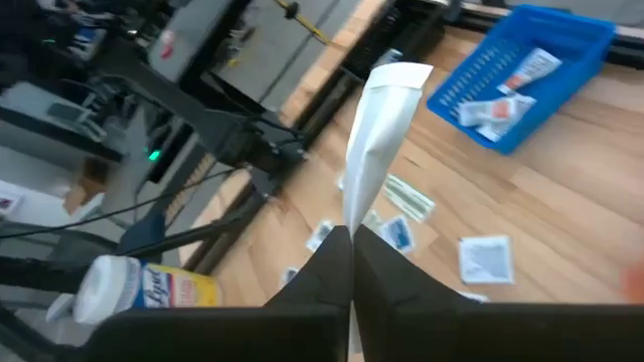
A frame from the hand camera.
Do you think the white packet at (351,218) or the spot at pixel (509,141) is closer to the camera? white packet at (351,218)
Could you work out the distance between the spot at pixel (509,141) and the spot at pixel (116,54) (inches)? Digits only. 22.9
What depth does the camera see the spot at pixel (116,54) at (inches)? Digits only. 20.5
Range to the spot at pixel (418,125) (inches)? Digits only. 18.5
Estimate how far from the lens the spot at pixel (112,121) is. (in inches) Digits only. 183.9
